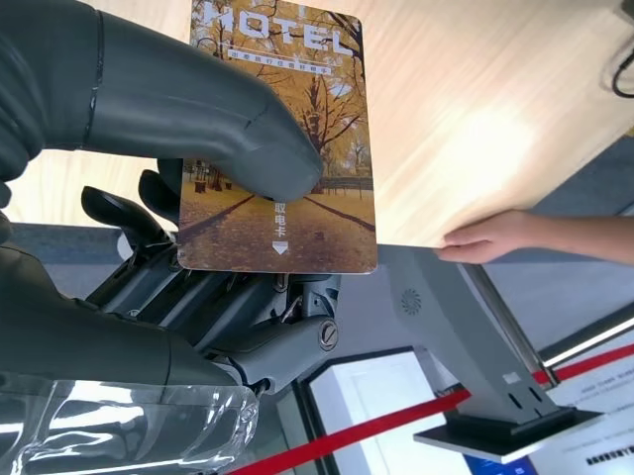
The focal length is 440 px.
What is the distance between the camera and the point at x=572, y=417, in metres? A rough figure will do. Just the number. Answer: 1.32
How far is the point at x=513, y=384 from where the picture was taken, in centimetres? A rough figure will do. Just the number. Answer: 135
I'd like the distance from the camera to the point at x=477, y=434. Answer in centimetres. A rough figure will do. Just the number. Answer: 129
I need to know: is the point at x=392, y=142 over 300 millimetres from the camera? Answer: Yes.
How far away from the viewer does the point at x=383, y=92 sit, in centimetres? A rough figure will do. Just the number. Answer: 35
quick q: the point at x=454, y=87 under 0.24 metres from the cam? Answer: No.
